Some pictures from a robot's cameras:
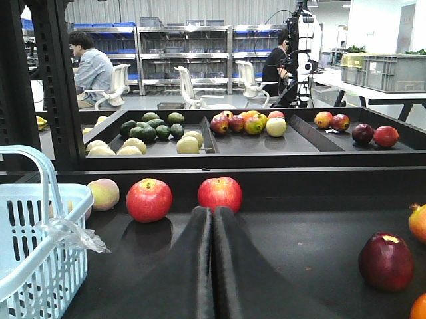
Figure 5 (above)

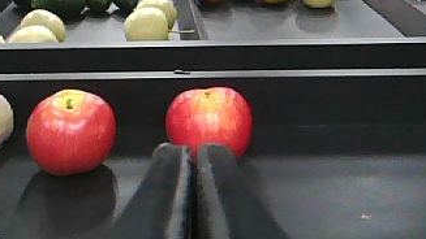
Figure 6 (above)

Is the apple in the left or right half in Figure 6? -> left
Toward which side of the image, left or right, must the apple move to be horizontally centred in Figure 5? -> left
